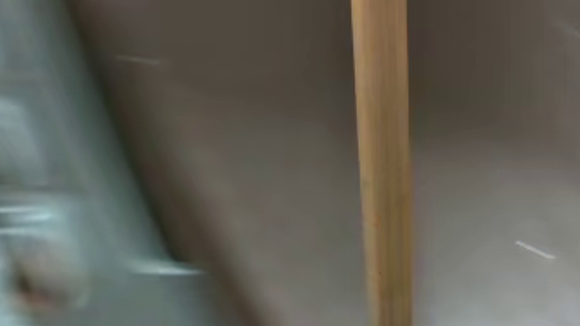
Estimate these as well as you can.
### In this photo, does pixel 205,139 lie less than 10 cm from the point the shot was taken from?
No.

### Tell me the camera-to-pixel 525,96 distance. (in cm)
Approx. 21.2 cm.

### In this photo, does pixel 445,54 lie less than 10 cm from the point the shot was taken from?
No.

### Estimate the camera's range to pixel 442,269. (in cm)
Approx. 21.8 cm.

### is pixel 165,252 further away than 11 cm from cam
Yes.

